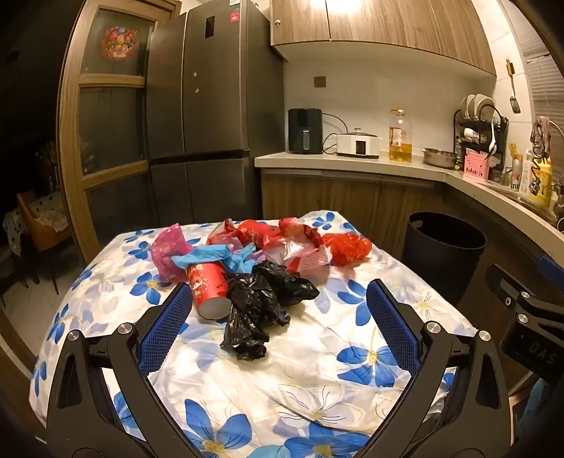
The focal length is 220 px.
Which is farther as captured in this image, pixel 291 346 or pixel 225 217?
pixel 225 217

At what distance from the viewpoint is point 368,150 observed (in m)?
1.117

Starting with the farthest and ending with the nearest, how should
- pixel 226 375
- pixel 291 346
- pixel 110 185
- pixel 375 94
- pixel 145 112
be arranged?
pixel 375 94, pixel 145 112, pixel 110 185, pixel 291 346, pixel 226 375

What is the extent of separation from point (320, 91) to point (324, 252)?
1.434 metres

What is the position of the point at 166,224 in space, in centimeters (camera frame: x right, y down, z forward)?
(-76.5, 0.3, 131.1)

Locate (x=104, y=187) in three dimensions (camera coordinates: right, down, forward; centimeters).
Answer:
(-103.4, -21.4, 94.1)

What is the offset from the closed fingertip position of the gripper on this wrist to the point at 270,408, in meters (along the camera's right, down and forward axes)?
(-0.009, 0.166, 0.039)

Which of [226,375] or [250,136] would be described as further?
[250,136]

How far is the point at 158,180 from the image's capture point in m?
1.197

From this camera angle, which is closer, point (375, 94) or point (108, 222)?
point (108, 222)

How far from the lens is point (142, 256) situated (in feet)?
1.433

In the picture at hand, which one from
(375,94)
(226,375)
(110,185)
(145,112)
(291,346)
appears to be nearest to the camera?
(226,375)

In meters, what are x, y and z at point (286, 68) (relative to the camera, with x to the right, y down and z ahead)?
(0.055, -1.191, 1.326)

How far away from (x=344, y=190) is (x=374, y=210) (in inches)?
7.22

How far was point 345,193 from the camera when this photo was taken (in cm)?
102.0

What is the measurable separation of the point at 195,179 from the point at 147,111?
24.14 inches

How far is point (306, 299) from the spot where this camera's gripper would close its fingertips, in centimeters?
17.7

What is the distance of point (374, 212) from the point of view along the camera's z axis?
1003 millimetres

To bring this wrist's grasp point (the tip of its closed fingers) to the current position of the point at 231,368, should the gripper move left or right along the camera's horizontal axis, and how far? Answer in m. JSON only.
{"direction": "left", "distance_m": 0.058}

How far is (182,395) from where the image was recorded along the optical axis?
165 millimetres

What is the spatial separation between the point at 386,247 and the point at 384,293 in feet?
3.608

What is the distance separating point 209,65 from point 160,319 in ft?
3.831

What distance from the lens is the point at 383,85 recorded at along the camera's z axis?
116.8cm

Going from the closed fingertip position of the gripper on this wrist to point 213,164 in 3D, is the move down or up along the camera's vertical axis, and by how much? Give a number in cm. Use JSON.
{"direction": "up", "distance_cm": 33.9}

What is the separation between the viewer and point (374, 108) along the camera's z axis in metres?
1.259

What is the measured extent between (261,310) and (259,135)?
3.410ft

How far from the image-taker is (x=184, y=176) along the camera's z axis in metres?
1.112
